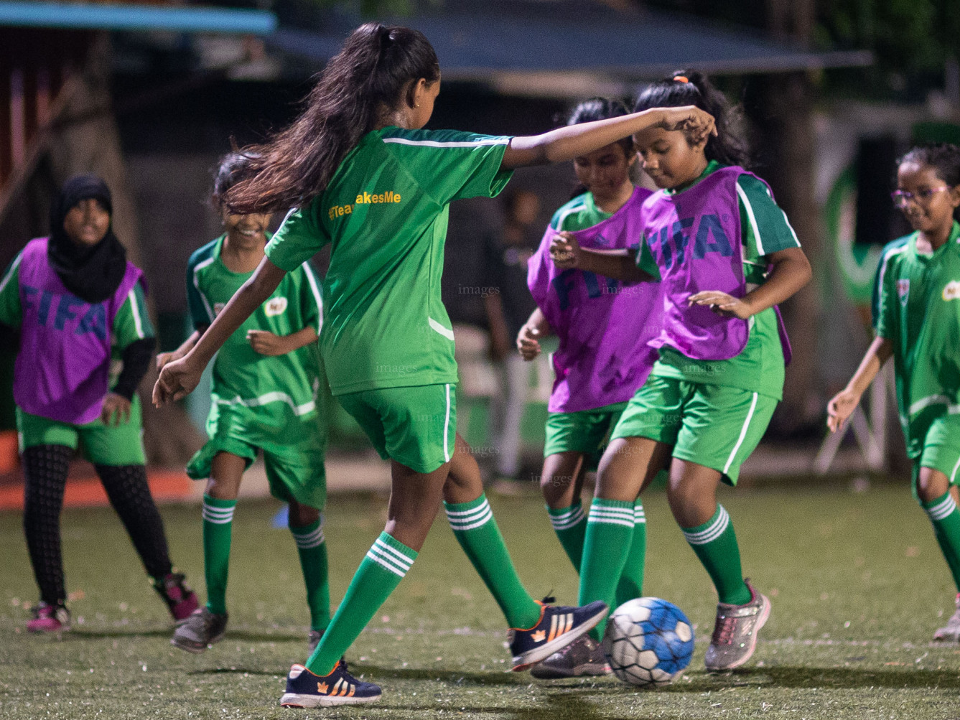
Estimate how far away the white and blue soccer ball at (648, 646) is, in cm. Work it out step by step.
Opposite edges: (602, 641), (694, 641)
Physical span: about 27.4 cm
Apparent span = 694 - 602 = 92 px
Focal length: about 2710 px
Depth = focal length * physical span / apparent span = 2710 * 27.4 / 92 = 807.1 cm
